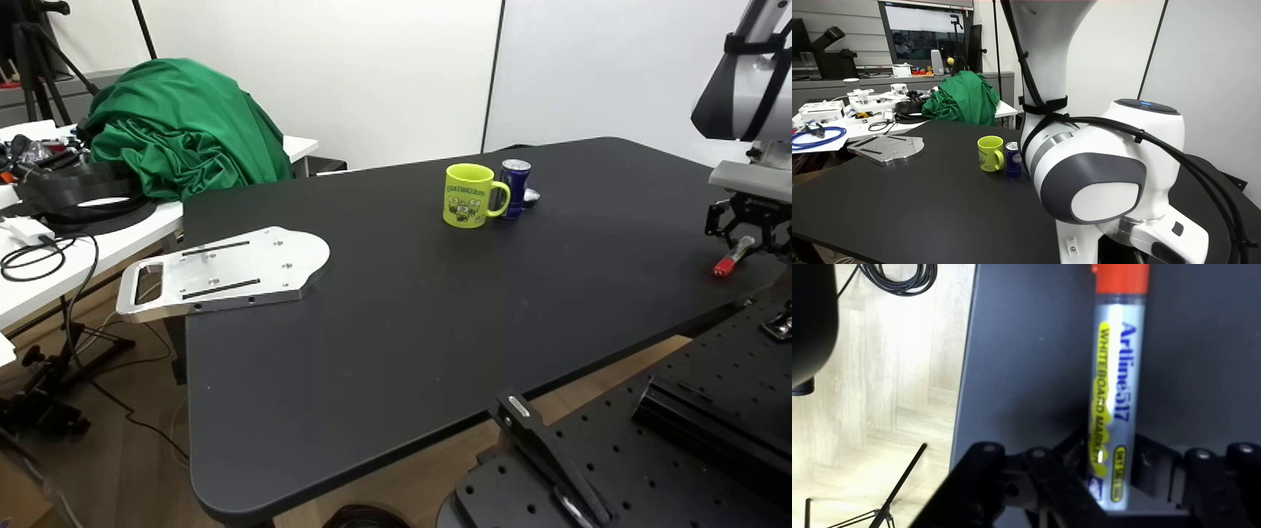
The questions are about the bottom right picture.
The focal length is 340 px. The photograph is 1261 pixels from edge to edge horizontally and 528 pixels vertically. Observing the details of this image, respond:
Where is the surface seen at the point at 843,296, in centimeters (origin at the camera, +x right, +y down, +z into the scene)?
(-47.1, -25.8, 89.8)

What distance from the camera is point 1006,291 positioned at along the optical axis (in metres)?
0.139

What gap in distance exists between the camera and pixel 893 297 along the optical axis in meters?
0.889

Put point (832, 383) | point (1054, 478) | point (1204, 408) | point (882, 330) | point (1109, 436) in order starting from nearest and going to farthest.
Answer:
1. point (1054, 478)
2. point (1109, 436)
3. point (1204, 408)
4. point (882, 330)
5. point (832, 383)

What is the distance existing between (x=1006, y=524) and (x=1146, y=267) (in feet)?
0.483

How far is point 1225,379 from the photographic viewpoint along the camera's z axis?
147mm

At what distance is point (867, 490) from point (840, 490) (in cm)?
9.3

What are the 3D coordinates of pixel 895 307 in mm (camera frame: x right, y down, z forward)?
(-339, -229, 898)

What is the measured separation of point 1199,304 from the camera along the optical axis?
0.135 metres

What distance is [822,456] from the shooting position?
44.03 inches

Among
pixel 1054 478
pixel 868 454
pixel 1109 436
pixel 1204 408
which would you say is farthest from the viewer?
pixel 868 454

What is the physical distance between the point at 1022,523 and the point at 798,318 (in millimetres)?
144

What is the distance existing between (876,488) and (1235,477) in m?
1.226

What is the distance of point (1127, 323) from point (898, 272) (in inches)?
34.40

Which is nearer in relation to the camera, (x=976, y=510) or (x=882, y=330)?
(x=976, y=510)

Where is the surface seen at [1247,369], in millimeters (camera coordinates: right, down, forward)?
(96, -11, 144)

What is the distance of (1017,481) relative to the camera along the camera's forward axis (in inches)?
4.60

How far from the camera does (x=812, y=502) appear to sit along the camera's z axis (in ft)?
3.962

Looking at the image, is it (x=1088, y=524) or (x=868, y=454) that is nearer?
(x=1088, y=524)

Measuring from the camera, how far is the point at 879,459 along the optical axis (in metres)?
1.107

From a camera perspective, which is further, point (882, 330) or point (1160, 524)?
point (882, 330)

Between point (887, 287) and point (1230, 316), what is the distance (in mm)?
889

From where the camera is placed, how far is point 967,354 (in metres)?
0.151
